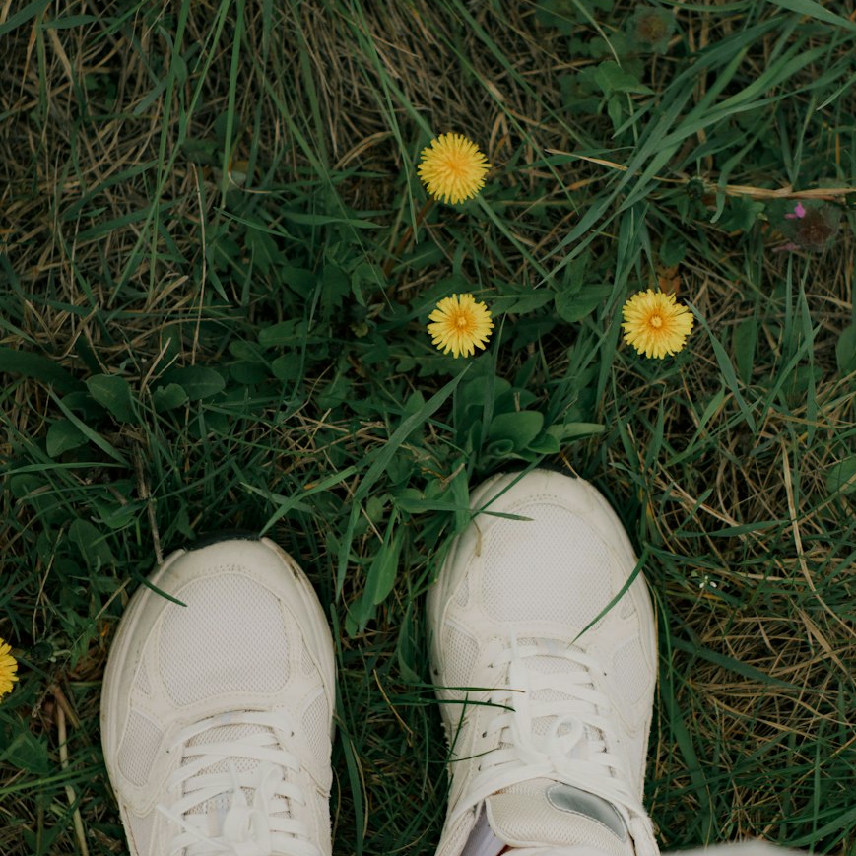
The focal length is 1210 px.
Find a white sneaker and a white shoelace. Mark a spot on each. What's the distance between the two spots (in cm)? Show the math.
White sneaker: at (544, 674), depth ≈ 58.5 cm
White shoelace: at (241, 810), depth ≈ 55.1 cm
Difference in the image plane ≈ 15.1 cm
Depth difference = 58.5 - 55.1 = 3.4 cm
Distance = sqrt(difference in the image plane^2 + depth difference^2) = sqrt(15.1^2 + 3.4^2) = 15.5 cm
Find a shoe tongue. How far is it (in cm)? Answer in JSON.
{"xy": [557, 818], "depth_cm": 53.3}
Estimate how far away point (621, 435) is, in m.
0.568
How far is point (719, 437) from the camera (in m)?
0.574
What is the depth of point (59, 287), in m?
0.547
